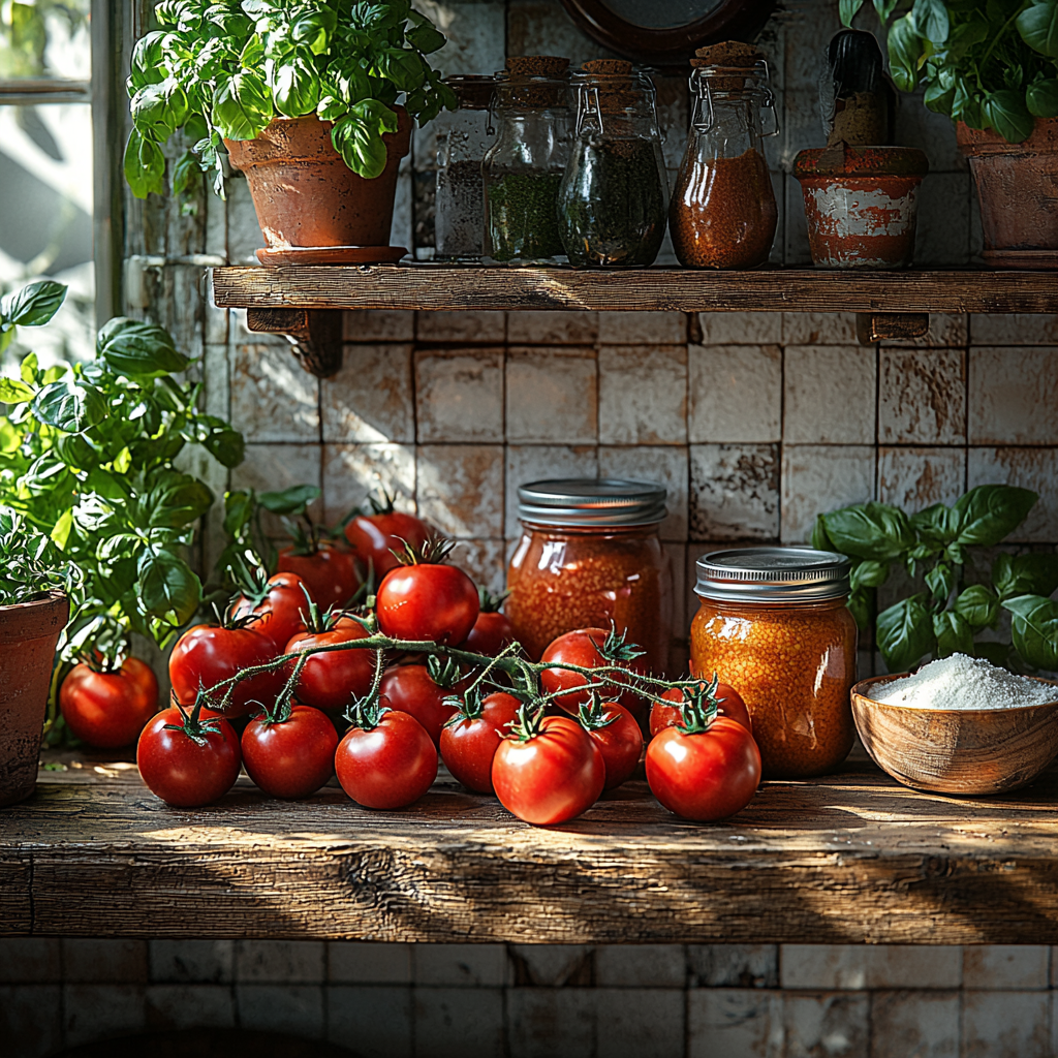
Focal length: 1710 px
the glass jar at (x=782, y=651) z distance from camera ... 100.6 centimetres.
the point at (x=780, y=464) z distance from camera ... 115.3 centimetres.
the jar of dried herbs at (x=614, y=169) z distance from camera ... 99.2 centimetres.
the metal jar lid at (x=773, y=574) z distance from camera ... 99.9 centimetres.
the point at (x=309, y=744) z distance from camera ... 97.2 centimetres.
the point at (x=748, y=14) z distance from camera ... 108.6 centimetres.
